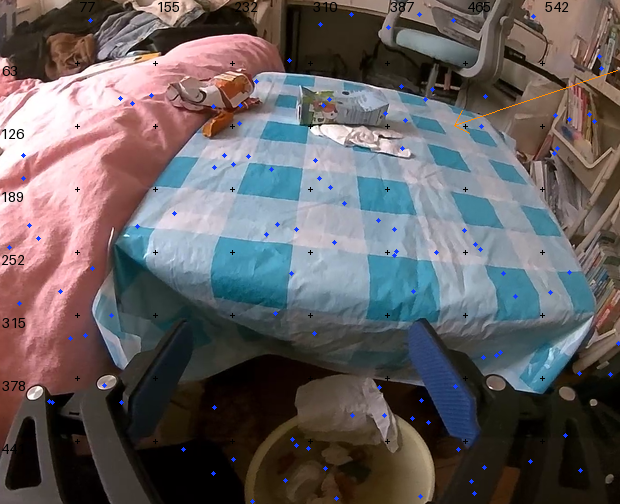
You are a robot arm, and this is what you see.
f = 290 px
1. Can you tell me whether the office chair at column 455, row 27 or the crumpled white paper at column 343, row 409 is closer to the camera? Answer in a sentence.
Measured from the camera, the closer of the office chair at column 455, row 27 and the crumpled white paper at column 343, row 409 is the crumpled white paper.
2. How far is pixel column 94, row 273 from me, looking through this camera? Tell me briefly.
Pixel column 94, row 273 is at a depth of 173mm.
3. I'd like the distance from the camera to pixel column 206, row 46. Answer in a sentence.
The estimated depth of pixel column 206, row 46 from the camera is 509mm.
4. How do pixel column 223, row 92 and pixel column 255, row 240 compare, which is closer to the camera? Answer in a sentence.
Of the two, pixel column 223, row 92 and pixel column 255, row 240, the one nearest the camera is pixel column 255, row 240.
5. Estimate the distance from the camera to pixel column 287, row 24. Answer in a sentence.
The picture puts pixel column 287, row 24 at a depth of 972mm.
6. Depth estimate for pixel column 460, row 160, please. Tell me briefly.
The camera is separated from pixel column 460, row 160 by 350mm.
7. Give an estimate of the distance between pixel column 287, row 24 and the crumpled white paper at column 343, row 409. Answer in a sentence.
The straight-line distance between pixel column 287, row 24 and the crumpled white paper at column 343, row 409 is 1363mm.
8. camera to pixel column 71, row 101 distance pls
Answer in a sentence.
The estimated depth of pixel column 71, row 101 from the camera is 312mm.
